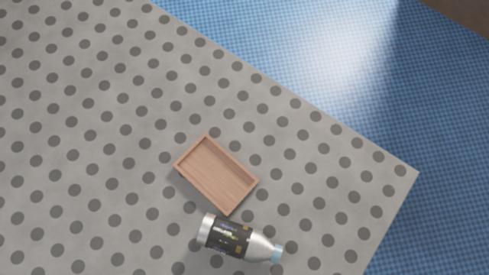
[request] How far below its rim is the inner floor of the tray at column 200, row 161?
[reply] 9 millimetres.
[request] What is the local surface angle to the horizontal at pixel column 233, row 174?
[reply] 0°.
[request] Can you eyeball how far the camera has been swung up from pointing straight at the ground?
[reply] 18°.
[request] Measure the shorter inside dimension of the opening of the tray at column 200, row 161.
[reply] 73 millimetres.
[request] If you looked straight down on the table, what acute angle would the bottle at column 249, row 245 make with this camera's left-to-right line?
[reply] 18°.
